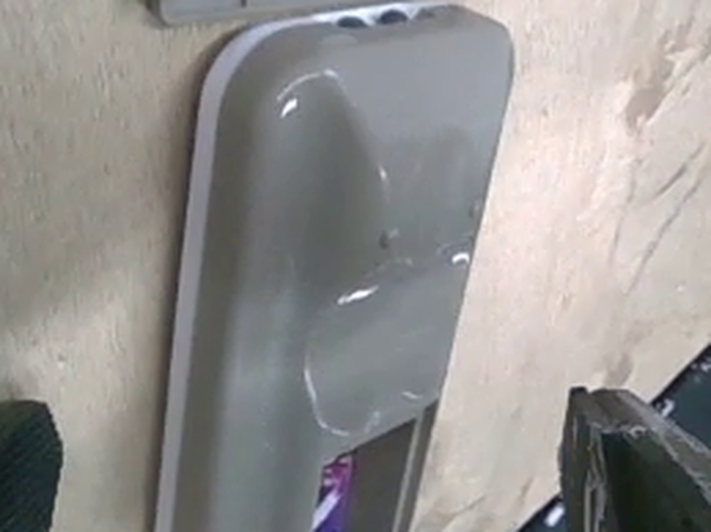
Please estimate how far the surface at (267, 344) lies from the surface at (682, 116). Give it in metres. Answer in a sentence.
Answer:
The direct distance between the surface at (267, 344) and the surface at (682, 116) works out to 0.134 metres.
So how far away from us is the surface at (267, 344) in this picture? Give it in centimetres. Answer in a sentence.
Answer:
Looking through the camera, the surface at (267, 344) is about 15.0 centimetres away.
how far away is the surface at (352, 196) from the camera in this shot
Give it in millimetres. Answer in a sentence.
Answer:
Measured from the camera, the surface at (352, 196) is 147 millimetres away.
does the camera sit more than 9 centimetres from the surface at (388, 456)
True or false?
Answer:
True.
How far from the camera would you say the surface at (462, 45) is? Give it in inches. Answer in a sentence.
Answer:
The z-distance from the camera to the surface at (462, 45) is 6.2 inches.
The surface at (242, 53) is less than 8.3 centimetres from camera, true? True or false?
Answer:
False.
